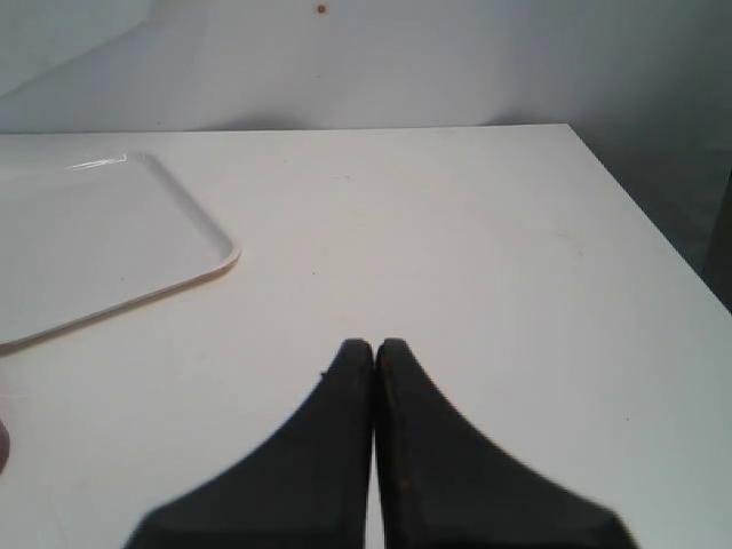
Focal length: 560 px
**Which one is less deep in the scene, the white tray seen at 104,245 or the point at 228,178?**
the white tray seen at 104,245

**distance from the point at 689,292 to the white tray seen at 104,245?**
0.465 m

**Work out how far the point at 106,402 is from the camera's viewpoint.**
0.336 m

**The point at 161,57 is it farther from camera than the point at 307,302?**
yes

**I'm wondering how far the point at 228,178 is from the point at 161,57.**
0.176 m

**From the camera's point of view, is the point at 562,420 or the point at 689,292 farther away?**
the point at 689,292

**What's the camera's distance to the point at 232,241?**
0.466 m

